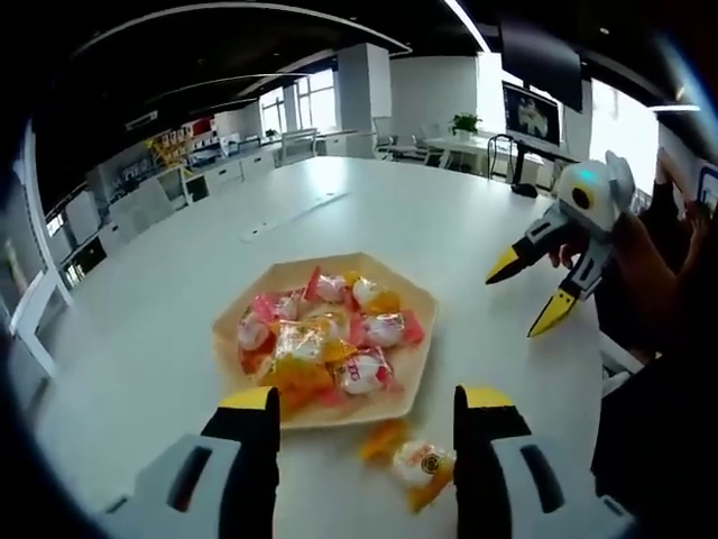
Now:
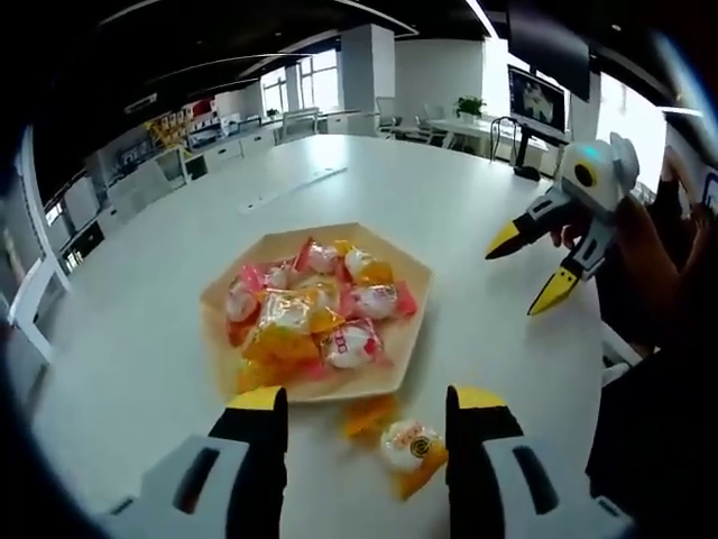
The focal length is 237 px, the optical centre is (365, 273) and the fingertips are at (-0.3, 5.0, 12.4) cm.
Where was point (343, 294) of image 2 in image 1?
[353, 323]
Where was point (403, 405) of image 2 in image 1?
[414, 426]
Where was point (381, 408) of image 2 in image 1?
[394, 430]
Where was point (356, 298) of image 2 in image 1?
[366, 328]
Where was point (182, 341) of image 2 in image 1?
[192, 368]
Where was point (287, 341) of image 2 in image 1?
[303, 371]
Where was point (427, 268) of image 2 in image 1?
[432, 297]
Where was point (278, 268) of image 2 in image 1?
[288, 298]
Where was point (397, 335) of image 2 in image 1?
[406, 361]
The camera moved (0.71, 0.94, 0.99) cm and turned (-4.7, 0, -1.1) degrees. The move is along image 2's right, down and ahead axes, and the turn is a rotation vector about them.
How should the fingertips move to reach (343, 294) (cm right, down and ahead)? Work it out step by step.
Same point in image 1: (353, 323)
Lens distortion: small
Without the rotation = (353, 323) rotated by (4.7, 0, 1.1) degrees = (352, 303)
Disparity in x = 352 − 343 = 9 px, too small to triangulate
Depth ≈ 19.3 cm
Right of the camera = (x − centre x) × depth / focal length = (343 − 365) × 19.3 / 237 = -1.8 cm
Down from the camera = (y − centre y) × depth / focal length = (294 − 273) × 19.3 / 237 = 1.7 cm
Offset = (right, down, depth) − fingertips = (-1.8, 1.7, 19.3) − (-0.3, 5.0, 12.4) = (-1.5, -3.3, 6.9) cm
Would closing now pinch that exact spot? no
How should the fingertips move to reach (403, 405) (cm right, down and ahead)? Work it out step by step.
Same point in image 1: (414, 426)
Lens distortion: too large to triangulate
Depth ≈ 15.0 cm
Right of the camera ≈ 2.7 cm
Down from the camera ≈ 9.4 cm
Offset = (right, down, depth) − fingertips = (2.7, 9.4, 15.0) − (-0.3, 5.0, 12.4) = (3.0, 4.4, 2.6) cm
Would closing now pinch that exact spot? no
